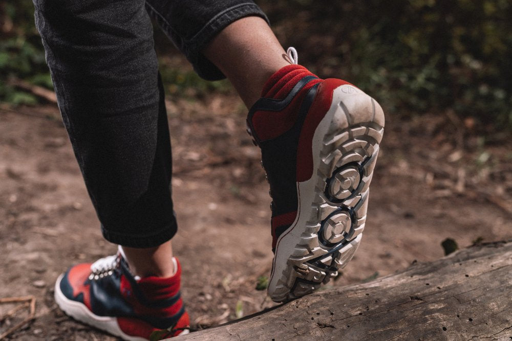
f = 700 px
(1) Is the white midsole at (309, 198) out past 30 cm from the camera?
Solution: yes
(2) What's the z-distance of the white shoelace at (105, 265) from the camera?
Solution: 92.8 cm
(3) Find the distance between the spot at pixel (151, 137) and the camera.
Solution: 74.2 cm
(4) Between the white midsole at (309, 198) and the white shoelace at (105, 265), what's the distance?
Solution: 33.5 cm
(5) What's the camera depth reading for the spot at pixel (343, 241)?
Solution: 77.3 cm
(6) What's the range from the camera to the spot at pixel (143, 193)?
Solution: 74.4 cm
